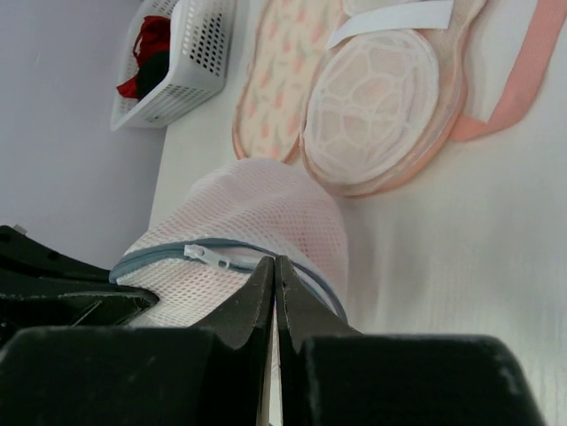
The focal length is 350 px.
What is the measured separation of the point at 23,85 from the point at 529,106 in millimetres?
823

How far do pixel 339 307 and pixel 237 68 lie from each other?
1.551 feet

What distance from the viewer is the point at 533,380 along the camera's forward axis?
0.211 meters

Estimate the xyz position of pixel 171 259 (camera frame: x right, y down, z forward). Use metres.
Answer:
(-0.069, 0.027, 0.213)

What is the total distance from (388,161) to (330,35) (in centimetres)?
20.3

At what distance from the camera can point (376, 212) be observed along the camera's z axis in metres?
0.319

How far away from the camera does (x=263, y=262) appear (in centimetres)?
13.3

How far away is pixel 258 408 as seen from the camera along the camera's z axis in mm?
67

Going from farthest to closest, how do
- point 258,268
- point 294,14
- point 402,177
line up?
point 294,14, point 402,177, point 258,268

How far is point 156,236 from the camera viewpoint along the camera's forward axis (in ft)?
0.710

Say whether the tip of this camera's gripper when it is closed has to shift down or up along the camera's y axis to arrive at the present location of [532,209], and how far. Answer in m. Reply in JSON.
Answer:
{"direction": "up", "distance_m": 0.024}

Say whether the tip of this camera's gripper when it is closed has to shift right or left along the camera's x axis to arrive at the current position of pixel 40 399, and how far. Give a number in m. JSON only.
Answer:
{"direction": "left", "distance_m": 0.018}

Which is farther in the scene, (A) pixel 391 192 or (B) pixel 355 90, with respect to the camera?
(B) pixel 355 90

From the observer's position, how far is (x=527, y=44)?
0.247 meters

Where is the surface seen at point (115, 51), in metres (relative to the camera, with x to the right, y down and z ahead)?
(-0.378, -0.371, 0.773)

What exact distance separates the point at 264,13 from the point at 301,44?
0.451 feet

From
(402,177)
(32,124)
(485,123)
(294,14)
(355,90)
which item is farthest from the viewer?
(32,124)

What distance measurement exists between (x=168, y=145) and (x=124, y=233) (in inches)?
9.22

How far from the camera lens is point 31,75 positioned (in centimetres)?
67.6

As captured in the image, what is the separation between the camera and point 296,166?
414 millimetres

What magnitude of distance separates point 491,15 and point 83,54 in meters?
0.772

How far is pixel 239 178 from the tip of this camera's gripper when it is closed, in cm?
12.5

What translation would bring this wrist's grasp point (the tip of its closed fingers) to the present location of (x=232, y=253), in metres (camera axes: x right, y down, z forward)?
(-0.027, 0.002, 0.061)

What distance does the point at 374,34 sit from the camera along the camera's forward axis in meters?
0.328

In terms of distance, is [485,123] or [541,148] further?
[485,123]

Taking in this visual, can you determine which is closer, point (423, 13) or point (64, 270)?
point (64, 270)

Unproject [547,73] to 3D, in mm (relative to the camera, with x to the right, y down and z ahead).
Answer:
(181, -97, 234)
